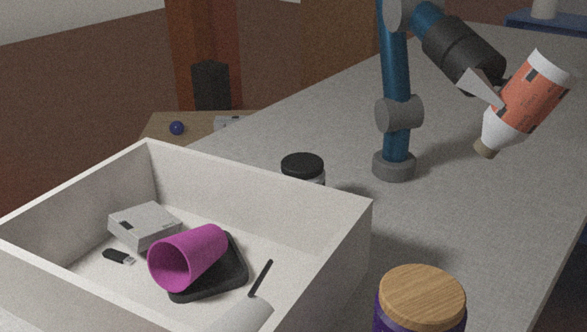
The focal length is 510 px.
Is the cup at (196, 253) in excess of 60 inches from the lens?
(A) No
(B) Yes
A
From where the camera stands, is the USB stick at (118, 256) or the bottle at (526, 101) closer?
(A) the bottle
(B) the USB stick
A
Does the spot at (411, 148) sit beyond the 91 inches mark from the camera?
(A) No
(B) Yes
A
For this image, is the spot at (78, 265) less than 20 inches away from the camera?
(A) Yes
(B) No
B
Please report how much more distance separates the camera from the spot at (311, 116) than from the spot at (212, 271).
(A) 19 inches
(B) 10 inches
A
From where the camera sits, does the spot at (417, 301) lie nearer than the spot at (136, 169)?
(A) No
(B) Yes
B
